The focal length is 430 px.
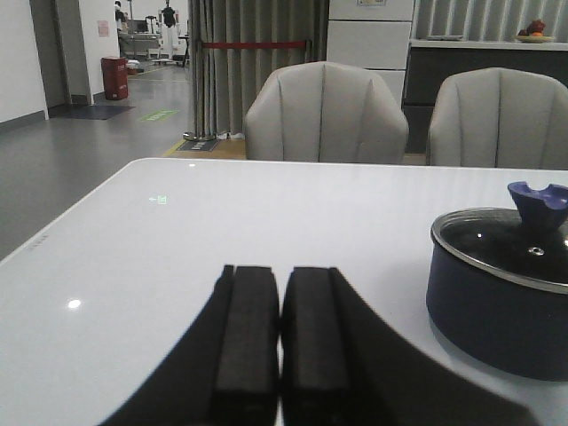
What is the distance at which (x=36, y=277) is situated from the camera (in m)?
0.482

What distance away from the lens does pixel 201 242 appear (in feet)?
1.864

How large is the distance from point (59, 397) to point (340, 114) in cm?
113.0

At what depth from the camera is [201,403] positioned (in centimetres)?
6.3

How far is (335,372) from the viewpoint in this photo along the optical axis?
0.077m

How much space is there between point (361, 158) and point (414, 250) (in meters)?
0.785

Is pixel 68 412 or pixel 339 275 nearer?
pixel 339 275

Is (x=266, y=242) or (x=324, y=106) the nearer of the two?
(x=266, y=242)

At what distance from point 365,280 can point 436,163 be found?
2.732ft

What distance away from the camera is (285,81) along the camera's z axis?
4.316ft

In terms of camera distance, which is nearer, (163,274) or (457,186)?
(163,274)

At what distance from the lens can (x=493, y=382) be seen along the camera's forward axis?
0.352 metres

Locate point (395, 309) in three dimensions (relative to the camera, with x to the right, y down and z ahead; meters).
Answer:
(0.112, 0.118, 0.443)

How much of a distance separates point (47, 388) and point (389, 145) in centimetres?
108.8

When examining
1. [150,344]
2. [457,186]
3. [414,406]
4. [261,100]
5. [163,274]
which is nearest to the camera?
[414,406]

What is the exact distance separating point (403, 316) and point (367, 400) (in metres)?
0.390

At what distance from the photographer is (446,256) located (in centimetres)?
38.0

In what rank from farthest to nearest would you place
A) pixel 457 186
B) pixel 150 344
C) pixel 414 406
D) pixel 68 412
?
pixel 457 186 > pixel 150 344 > pixel 68 412 > pixel 414 406

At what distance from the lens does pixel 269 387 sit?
0.072 meters

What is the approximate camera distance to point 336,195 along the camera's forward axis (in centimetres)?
74.3

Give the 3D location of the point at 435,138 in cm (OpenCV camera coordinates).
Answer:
(42.0, -15.2, 121.9)

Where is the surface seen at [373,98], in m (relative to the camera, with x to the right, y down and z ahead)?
(0.263, -0.280, 1.296)

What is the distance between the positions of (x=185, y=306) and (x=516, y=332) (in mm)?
296
